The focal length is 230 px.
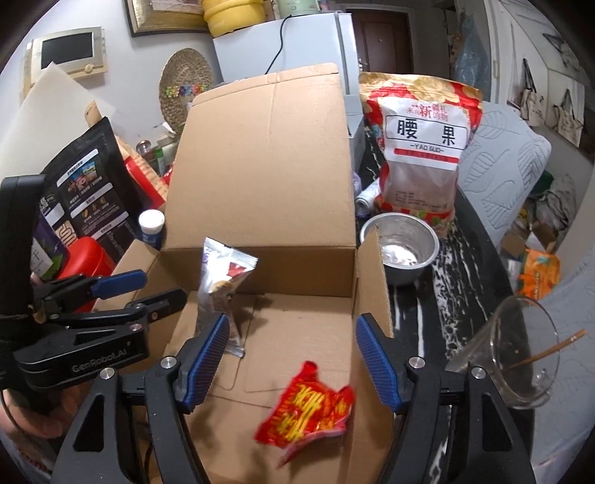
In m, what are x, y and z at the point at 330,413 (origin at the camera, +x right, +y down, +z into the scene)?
(0.029, 0.120, 0.141)

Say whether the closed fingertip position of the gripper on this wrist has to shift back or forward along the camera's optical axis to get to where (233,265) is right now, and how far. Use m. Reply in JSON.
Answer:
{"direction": "forward", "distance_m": 0.092}

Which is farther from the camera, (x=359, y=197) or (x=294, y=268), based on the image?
(x=359, y=197)

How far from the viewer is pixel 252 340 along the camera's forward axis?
0.248 meters

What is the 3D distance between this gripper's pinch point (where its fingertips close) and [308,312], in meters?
0.139

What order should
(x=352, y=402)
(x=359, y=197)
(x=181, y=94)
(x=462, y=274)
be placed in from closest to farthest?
1. (x=352, y=402)
2. (x=462, y=274)
3. (x=359, y=197)
4. (x=181, y=94)

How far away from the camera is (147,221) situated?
235 mm

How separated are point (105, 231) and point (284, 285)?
0.882ft

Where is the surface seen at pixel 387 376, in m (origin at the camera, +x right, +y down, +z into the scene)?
(0.036, 0.046, 0.072)

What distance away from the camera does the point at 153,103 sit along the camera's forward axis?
477 millimetres

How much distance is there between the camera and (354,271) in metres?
0.224

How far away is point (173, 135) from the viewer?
47.6cm

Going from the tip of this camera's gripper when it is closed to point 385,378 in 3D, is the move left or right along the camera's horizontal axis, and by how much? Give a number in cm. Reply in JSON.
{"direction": "right", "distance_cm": 3.4}

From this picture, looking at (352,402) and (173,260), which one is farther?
(173,260)

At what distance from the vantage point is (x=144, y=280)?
0.188m

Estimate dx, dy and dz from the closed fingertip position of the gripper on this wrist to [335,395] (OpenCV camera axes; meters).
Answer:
(0.034, 0.079, 0.032)

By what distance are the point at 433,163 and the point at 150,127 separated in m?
0.694

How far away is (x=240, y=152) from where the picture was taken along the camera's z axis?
0.243 meters

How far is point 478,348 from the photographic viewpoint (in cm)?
11.8

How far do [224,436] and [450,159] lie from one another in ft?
1.348

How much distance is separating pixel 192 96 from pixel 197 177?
37.9 cm

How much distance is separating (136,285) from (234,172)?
16.0cm

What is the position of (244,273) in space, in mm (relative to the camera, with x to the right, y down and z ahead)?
(-47, 19, 220)

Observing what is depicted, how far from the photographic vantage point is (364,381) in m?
0.124

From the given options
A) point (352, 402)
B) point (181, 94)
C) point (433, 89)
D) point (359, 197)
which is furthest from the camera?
point (181, 94)

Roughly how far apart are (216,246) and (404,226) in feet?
0.779

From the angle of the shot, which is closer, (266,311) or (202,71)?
(266,311)
